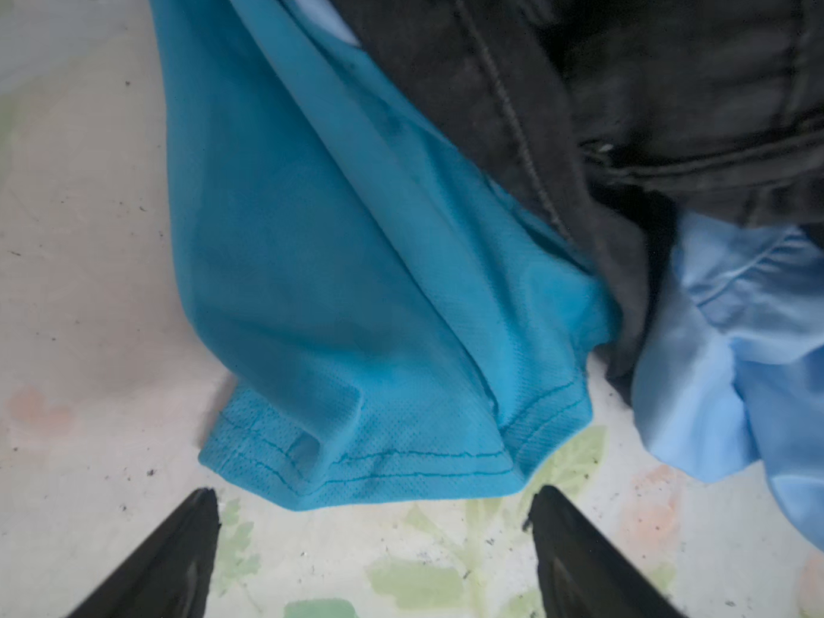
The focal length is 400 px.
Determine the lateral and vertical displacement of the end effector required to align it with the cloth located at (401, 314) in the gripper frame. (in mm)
right 9 and up 20
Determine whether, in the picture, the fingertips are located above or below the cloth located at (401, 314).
below
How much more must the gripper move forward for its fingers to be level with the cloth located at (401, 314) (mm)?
53
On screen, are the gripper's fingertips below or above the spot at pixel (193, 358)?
below
